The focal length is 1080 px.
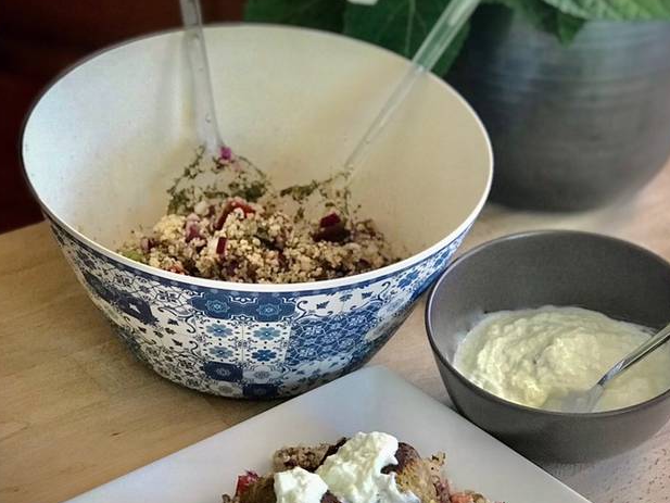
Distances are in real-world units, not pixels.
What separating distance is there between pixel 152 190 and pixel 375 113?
21 cm

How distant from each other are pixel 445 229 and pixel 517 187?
0.18 meters

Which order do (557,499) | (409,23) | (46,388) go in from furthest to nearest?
(409,23) → (46,388) → (557,499)

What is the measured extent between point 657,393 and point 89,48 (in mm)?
1289

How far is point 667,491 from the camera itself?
76 cm

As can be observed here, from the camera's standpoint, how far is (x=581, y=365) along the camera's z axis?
781 millimetres

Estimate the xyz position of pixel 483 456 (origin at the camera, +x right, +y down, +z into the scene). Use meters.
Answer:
(0.10, 0.14, 0.73)

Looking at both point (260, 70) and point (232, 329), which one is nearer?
point (232, 329)

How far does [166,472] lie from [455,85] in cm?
47

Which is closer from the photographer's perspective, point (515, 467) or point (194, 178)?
point (515, 467)

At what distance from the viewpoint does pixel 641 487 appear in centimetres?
76

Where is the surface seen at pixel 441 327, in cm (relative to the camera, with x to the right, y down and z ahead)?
(8, 6, 79)

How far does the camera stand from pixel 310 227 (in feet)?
2.99

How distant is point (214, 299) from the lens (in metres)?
0.71

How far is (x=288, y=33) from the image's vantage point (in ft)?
3.17

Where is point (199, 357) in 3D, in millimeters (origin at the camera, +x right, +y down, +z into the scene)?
(-95, 75, 761)

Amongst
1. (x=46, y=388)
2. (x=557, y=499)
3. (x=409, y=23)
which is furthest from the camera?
(x=409, y=23)

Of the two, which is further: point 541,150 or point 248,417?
point 541,150

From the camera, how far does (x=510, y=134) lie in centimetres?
100

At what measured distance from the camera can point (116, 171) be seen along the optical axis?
0.93m

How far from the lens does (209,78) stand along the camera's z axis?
965 millimetres

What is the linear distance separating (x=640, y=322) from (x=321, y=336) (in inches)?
10.3

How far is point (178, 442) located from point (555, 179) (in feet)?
1.45
